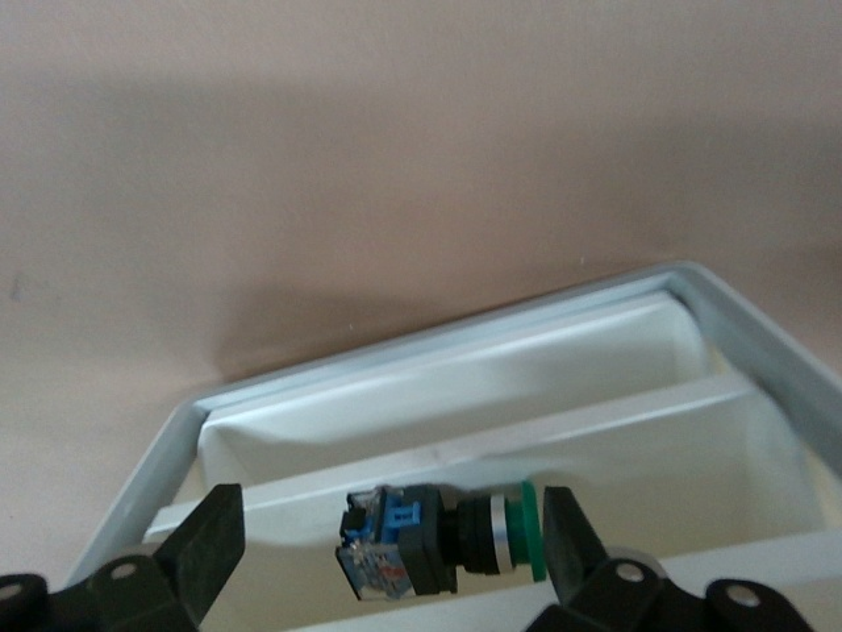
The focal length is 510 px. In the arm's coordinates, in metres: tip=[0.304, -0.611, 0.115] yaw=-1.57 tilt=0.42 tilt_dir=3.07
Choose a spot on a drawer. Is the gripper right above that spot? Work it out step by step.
Drawer: at (551, 435)
Where the gripper would land: (410, 333)
Error right in the image ≈ 0.057 m
Error up in the image ≈ 0.002 m
Image right, in the arm's axes = (cos(yaw), sin(yaw)) = (cos(-1.57), sin(-1.57)) = (0.001, -1.000)
Image up, in the arm's axes = (-sin(yaw), cos(yaw)) = (1.000, 0.001)
Move = error right * image right + error up * image up = 0.057 * (0.001, -1.000) + 0.002 * (1.000, 0.001) = (0.002, -0.057) m
Target = tip + move = (0.304, -0.611) + (0.002, -0.057) = (0.306, -0.668) m
Distance to move = sqrt(0.002^2 + (-0.057)^2) = 0.057 m
Lined up (within 0.02 m)? 0.057 >= 0.02, so no
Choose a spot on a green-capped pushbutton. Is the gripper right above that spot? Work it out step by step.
Green-capped pushbutton: at (442, 533)
Where the gripper would land: (410, 333)
Error right in the image ≈ 0.016 m
Error up in the image ≈ -0.031 m
Image right, in the arm's axes = (cos(yaw), sin(yaw)) = (cos(-1.57), sin(-1.57)) = (0.001, -1.000)
Image up, in the arm's axes = (-sin(yaw), cos(yaw)) = (1.000, 0.001)
Move = error right * image right + error up * image up = 0.016 * (0.001, -1.000) + (-0.031) * (1.000, 0.001) = (-0.031, -0.016) m
Target = tip + move = (0.304, -0.611) + (-0.031, -0.016) = (0.273, -0.627) m
Distance to move = sqrt((-0.031)^2 + (-0.016)^2) = 0.035 m
Lined up (within 0.02 m)? 0.035 >= 0.02, so no
